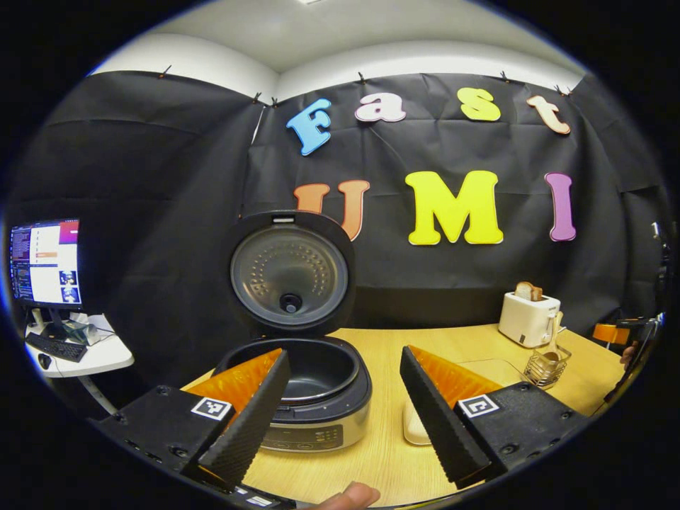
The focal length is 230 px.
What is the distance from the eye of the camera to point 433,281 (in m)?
0.71

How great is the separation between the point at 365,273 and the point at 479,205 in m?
0.49

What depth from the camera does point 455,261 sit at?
2.254 feet

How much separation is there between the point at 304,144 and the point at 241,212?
463 millimetres

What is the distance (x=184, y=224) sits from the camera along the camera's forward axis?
0.74m

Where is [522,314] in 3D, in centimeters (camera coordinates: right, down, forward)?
(50.1, 18.5, 44.9)

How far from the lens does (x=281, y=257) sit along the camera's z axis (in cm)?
34.7

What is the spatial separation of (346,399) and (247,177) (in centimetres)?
110.0

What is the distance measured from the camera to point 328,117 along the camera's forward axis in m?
0.85

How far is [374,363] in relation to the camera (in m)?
0.52

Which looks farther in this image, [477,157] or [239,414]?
[477,157]

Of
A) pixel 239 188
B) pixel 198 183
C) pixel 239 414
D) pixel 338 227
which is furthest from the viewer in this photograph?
pixel 239 188

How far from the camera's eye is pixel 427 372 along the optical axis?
0.10 meters

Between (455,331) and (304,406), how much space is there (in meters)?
0.66

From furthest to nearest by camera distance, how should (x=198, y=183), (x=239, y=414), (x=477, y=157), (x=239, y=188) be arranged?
(x=239, y=188) > (x=198, y=183) > (x=477, y=157) > (x=239, y=414)

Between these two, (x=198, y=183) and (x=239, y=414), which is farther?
(x=198, y=183)

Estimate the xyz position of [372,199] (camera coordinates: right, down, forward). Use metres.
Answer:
(0.116, -0.229, 0.787)

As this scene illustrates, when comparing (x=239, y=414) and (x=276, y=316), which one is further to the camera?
(x=276, y=316)

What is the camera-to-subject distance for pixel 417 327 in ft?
2.42

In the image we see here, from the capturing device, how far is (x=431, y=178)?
27.49 inches

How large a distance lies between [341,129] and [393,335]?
3.118 feet

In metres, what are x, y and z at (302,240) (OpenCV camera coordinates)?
(-0.057, -0.025, 0.333)

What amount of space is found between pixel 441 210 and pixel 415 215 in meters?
0.09
